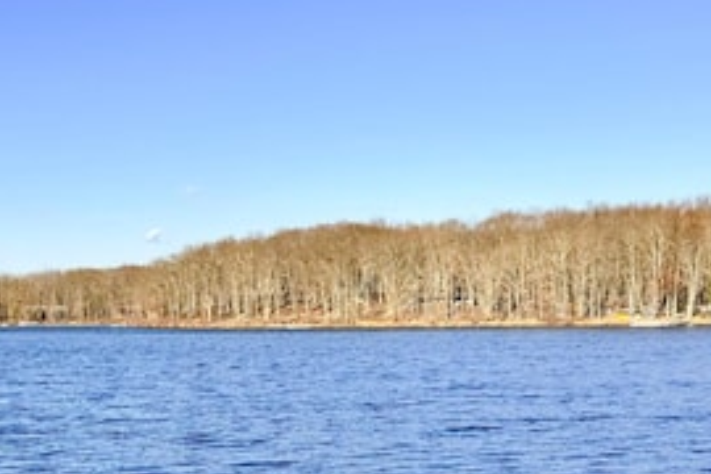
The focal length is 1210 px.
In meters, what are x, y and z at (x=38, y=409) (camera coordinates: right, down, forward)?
(-13.25, 7.18, 49.34)

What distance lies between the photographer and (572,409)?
155ft

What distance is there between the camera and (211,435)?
38388 millimetres

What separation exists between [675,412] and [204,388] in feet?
84.0

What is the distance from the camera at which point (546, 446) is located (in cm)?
3555

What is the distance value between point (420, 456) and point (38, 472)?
409 inches

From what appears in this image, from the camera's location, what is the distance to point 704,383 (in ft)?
201

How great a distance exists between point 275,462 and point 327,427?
9287mm

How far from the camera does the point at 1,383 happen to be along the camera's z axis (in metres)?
69.1

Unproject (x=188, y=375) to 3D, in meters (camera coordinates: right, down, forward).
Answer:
(-10.44, 8.64, 74.70)

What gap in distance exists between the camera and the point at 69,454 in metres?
33.5

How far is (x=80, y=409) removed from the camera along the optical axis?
49.0 meters

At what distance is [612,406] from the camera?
4815cm

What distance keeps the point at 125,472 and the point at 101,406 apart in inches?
833

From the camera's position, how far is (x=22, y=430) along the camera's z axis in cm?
4030

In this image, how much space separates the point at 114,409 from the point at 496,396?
673 inches

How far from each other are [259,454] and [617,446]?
10.4m

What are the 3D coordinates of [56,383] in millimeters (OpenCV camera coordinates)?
(-17232, 8403, 68325)
